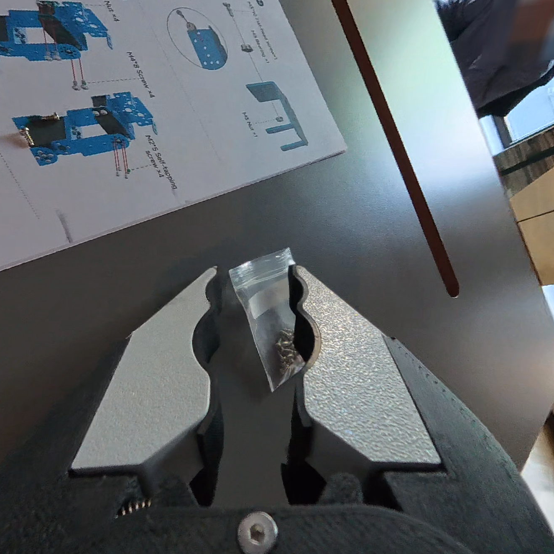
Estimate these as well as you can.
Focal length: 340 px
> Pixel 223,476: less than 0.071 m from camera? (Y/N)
N
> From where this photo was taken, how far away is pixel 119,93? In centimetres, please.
The camera is 14.8 cm from pixel 119,93.
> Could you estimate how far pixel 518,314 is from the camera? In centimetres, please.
Around 33.2 cm.
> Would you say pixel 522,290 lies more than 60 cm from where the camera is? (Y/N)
N
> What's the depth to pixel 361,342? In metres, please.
That's 0.093 m.
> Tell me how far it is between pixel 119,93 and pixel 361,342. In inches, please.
Roughly 5.7 in.
